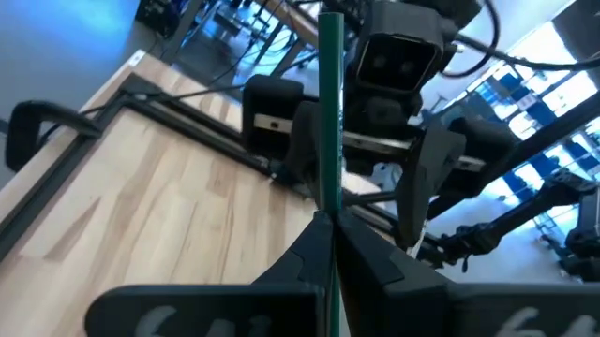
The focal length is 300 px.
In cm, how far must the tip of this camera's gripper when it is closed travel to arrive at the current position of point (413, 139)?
12.8

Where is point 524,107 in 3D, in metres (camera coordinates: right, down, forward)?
(2.626, -0.774, 3.570)

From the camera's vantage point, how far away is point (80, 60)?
5.350 feet

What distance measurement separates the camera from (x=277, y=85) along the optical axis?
197mm

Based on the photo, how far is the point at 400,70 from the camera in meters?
0.192

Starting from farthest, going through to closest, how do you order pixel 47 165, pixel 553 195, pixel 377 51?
1. pixel 553 195
2. pixel 47 165
3. pixel 377 51

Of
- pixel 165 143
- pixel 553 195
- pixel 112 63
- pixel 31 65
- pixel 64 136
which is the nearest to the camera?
pixel 64 136

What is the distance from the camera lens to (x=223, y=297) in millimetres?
35

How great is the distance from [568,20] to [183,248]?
4.368 m

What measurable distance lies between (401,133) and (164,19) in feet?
7.979

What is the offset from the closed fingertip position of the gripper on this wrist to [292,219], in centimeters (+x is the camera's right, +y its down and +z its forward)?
(-3.4, 8.0, 52.7)

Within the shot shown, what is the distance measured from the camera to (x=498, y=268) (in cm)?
285.8

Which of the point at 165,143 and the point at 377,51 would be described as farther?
the point at 165,143

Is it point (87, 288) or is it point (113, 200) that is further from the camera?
point (113, 200)

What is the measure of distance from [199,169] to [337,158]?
50.8 cm

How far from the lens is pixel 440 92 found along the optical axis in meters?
4.061

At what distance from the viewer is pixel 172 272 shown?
42.0 cm

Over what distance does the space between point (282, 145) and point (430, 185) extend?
105mm

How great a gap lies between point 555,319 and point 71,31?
231.6 centimetres

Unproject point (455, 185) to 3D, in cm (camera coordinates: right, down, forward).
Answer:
(11.5, 1.0, 22.9)

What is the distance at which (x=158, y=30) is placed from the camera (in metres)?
2.186

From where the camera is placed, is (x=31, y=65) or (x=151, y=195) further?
(x=31, y=65)

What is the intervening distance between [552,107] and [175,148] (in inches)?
166.20

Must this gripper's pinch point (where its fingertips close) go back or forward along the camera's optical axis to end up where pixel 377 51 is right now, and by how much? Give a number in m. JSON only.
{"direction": "forward", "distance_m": 0.073}

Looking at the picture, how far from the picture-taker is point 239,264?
494 mm

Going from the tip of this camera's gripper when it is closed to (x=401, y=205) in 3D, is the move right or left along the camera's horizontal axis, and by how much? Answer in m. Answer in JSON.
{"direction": "right", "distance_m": 0.049}

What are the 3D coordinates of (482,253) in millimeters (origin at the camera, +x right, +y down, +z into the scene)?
(544, 246, 916)
